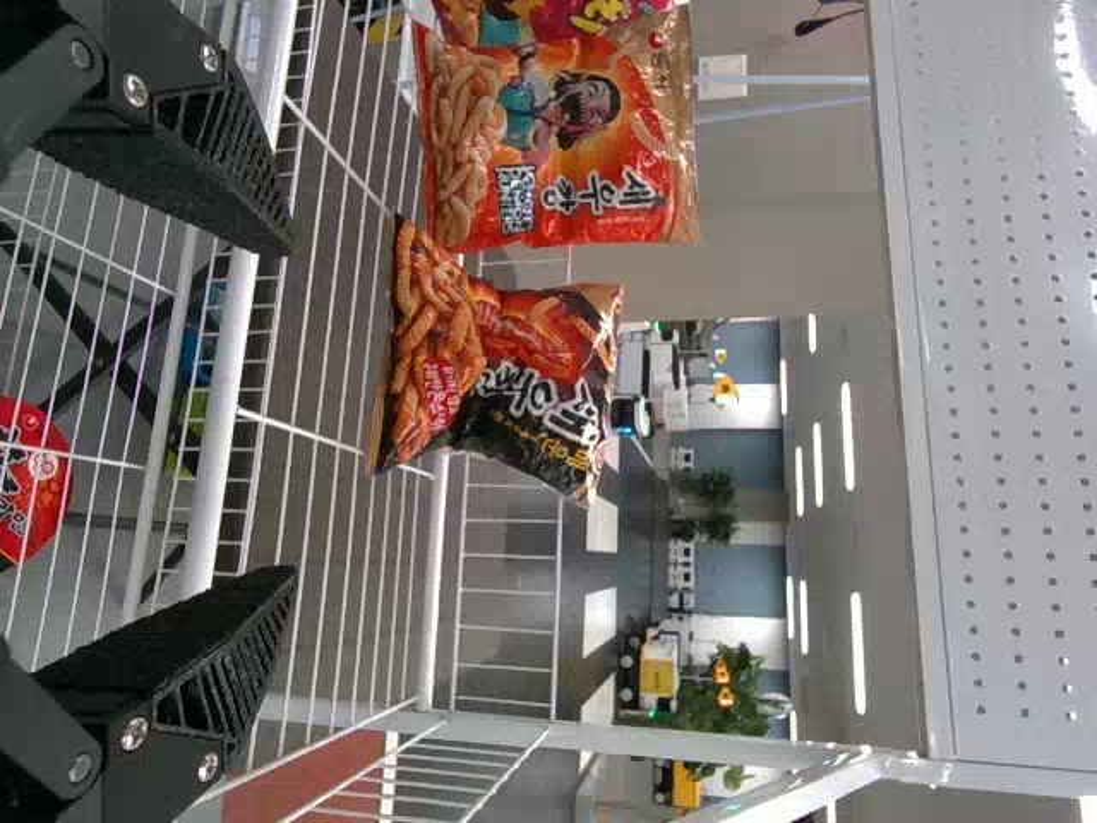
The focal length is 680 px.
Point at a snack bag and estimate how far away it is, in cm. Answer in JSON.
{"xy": [501, 372], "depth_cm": 46.8}
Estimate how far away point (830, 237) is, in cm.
170.5
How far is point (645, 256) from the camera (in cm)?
191.6
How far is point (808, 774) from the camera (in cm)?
38.0
